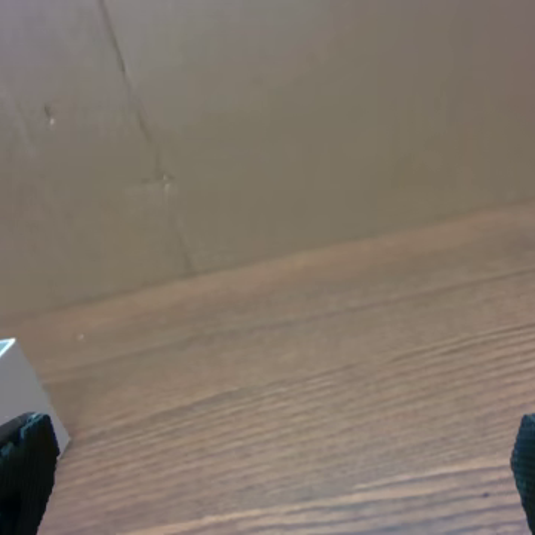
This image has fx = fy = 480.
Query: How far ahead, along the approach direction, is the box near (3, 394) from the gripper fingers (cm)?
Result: 19.6 centimeters
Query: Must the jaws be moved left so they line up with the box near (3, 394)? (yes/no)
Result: yes
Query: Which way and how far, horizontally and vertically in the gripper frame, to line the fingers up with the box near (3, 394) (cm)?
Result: left by 19.4 centimeters / down by 15.1 centimeters
